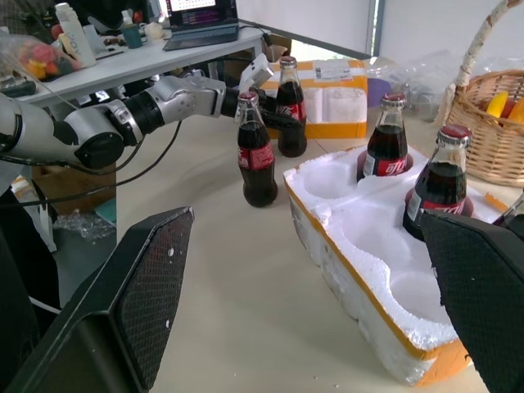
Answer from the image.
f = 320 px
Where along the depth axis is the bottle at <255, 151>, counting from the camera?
Approximately 44.2 centimetres.
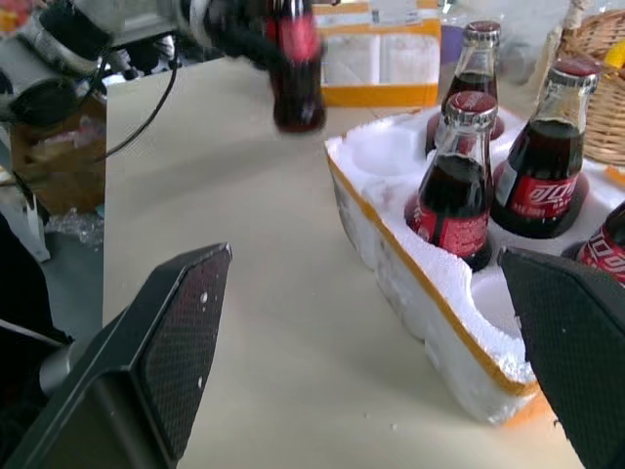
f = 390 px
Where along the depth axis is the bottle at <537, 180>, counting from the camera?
Approximately 25.4 centimetres.
